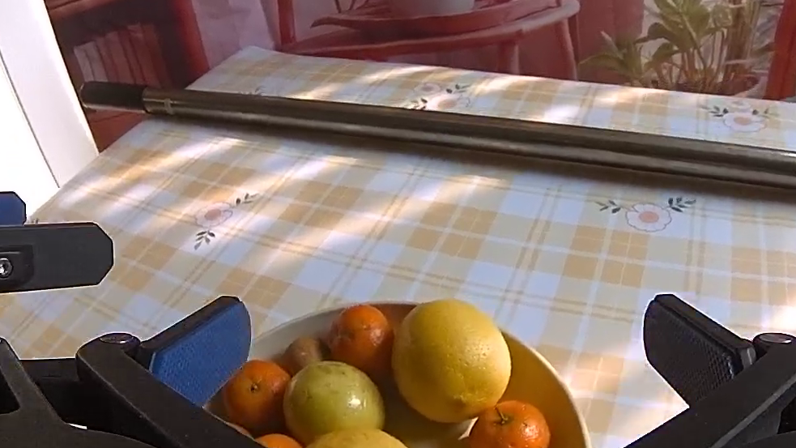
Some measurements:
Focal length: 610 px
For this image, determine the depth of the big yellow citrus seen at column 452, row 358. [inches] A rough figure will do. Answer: 10 in.
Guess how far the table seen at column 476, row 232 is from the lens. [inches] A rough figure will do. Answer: 16 in.
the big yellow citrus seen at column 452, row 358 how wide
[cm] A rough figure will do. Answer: 6 cm.
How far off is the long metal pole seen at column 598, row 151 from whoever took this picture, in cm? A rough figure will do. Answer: 44 cm.
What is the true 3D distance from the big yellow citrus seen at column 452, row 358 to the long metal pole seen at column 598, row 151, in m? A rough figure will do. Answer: 0.23 m.
